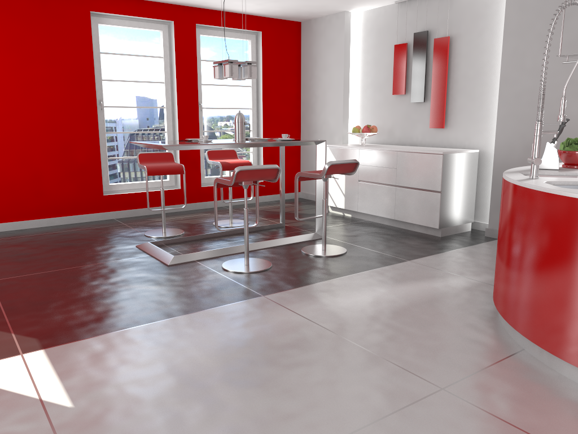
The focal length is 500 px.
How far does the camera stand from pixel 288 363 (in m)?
2.51

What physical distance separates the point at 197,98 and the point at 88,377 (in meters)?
4.79

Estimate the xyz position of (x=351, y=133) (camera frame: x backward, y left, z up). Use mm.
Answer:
(-6211, -774, 1033)

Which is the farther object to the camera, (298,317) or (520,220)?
(298,317)

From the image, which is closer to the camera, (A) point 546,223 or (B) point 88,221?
(A) point 546,223

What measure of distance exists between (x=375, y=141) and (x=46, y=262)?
14.0ft

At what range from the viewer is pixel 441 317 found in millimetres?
3093

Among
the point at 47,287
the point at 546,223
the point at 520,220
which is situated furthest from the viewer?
the point at 47,287

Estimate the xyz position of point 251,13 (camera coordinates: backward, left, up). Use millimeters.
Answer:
(-6729, 505, 2735)

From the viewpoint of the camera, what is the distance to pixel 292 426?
1996 millimetres

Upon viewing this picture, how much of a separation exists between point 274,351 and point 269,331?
0.26 meters

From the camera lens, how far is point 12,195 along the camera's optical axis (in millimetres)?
5485

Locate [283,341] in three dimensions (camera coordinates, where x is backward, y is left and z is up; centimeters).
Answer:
(-276, 3, -69)

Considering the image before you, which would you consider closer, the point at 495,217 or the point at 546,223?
the point at 546,223

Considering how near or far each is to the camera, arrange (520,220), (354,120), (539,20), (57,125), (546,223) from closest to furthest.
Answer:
(546,223)
(520,220)
(539,20)
(57,125)
(354,120)

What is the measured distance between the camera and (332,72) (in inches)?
272

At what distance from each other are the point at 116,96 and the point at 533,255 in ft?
16.9

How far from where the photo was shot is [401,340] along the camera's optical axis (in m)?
2.78

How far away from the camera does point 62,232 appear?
5.42 meters

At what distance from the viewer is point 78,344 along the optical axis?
2.72 meters

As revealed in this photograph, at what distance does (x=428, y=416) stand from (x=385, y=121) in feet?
16.2

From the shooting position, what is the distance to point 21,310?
321cm

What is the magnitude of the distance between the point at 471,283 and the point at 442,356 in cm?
129
